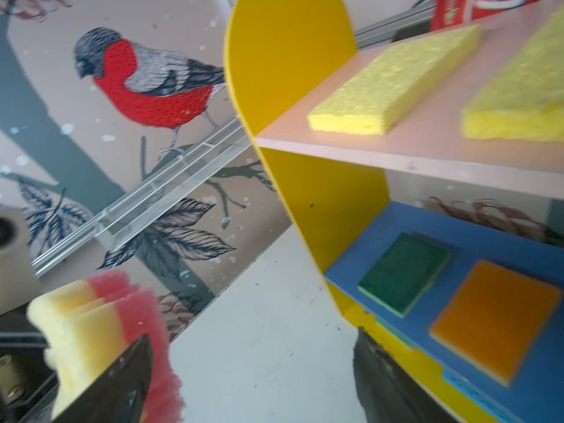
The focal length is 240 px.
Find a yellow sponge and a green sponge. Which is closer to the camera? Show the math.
Yellow sponge: pixel (377, 97), depth ≈ 18.0 cm
Green sponge: pixel (404, 273), depth ≈ 34.6 cm
Compare the depths: 18.0 < 34.6
Answer: yellow sponge
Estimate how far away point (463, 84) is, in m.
0.167
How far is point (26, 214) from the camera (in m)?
0.520
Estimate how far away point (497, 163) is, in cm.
11.1
